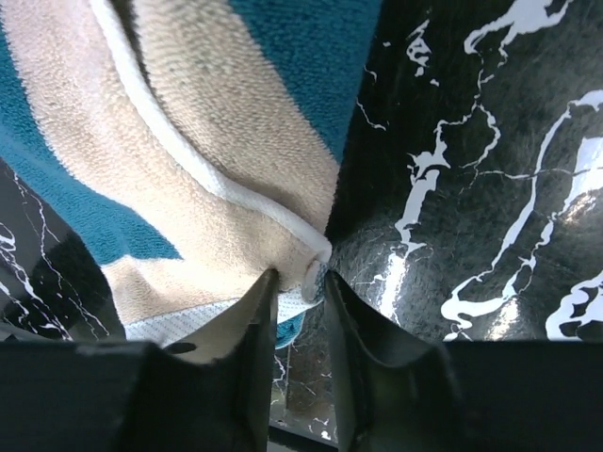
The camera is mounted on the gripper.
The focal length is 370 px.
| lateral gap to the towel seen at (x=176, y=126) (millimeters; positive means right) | -30 |
